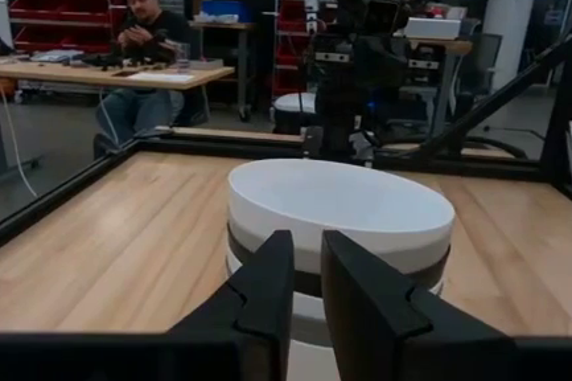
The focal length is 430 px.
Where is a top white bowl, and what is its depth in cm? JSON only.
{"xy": [305, 196], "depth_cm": 30.2}
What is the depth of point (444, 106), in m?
2.44
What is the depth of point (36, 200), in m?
0.54
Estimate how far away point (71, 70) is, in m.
2.23
